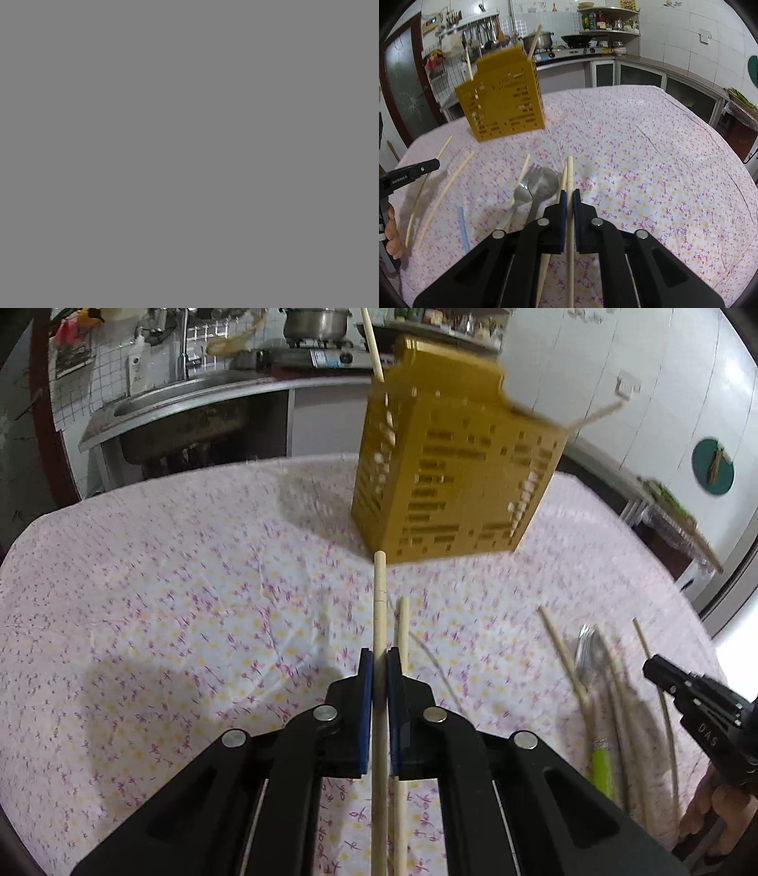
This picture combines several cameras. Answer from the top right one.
Q: How far off is the holder @ (x=502, y=100) from whoever took this picture? A rough figure will do.
A: 9 inches
Q: camera to the counter @ (x=640, y=142) distance pls
A rough figure will do.
A: 8 inches
Q: What's the depth of the point at (x=588, y=37) in this frame? A rough figure will do.
A: 40 inches
Q: Length of the straight line joining the holder @ (x=502, y=100) and the fork @ (x=523, y=192)? A rough figure will do.
A: 6 inches
Q: Report the depth value at the fork @ (x=523, y=192). A rough figure will do.
A: 6 inches
Q: Is the point at (x=591, y=145) less than 4 inches out from the lens?
A: no
Q: Roughly how far is the point at (x=589, y=237) from the counter @ (x=640, y=142) in the actual scene? A rough figure will do.
A: 7 inches
